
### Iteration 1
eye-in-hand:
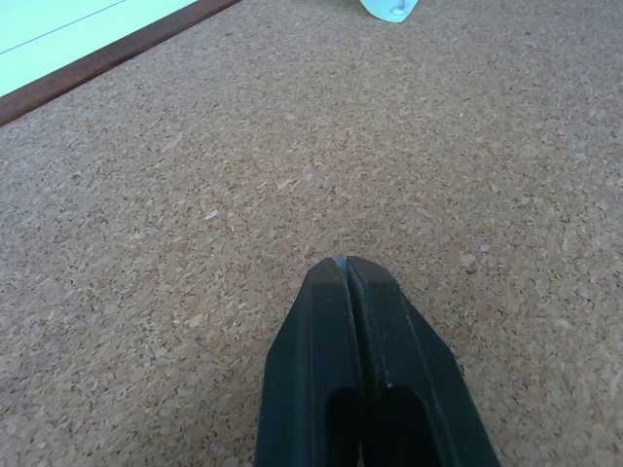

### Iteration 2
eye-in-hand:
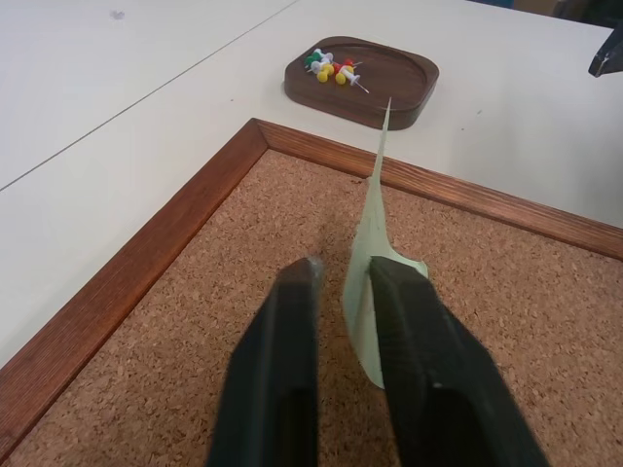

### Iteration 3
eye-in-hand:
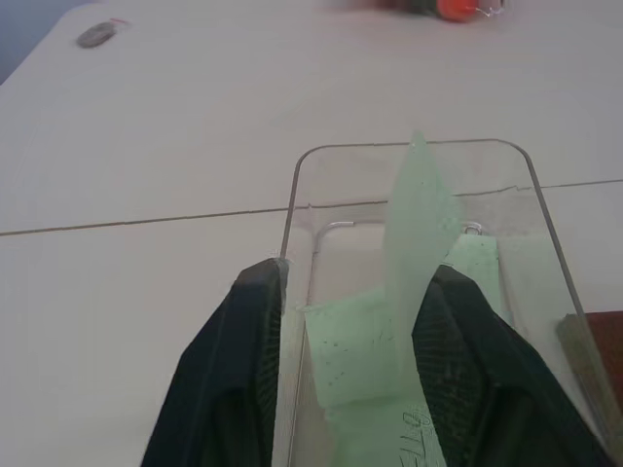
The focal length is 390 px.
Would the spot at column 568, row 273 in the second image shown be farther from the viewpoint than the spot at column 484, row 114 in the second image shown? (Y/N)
N.
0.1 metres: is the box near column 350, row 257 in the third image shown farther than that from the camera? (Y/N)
Y.
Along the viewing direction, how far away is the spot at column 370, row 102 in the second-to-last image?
The spot at column 370, row 102 in the second-to-last image sits about 0.242 metres away.
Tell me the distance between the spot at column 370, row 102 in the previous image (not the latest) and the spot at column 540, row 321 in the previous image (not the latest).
roughly 0.164 metres
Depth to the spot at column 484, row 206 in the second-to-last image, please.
Around 0.165 metres.
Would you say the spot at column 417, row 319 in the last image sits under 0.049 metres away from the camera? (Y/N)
N.
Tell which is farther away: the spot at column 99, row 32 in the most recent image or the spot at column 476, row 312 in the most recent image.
The spot at column 99, row 32 in the most recent image, it's more distant.
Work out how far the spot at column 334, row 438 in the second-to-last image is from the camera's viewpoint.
Maybe 0.102 metres.
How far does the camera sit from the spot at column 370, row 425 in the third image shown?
It's roughly 0.150 metres from the lens.
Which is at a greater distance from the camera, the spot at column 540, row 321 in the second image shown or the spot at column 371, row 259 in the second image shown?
The more distant is the spot at column 540, row 321 in the second image shown.
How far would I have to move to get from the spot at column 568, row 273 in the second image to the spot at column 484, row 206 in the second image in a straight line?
Looks like 0.040 metres.
